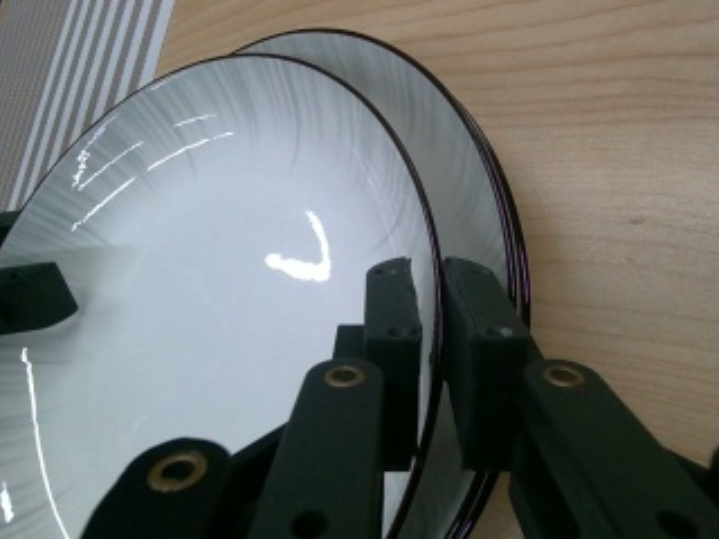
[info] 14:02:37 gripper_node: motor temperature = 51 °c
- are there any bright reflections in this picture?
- yes, there are several bright white glare spots and streaks on the shiny plate.
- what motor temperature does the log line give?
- the log line gives a motor temperature of 51 °c.
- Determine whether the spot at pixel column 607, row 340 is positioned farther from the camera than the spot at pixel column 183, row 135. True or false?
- False
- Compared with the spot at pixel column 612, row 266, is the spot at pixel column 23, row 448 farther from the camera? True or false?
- True
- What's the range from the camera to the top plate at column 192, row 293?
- Approximately 7 inches
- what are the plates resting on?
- they're resting on a light wood-grain surface.
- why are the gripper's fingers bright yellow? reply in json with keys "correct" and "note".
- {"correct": false, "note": "the gripper's fingers are dark, nearly black, not bright yellow"}
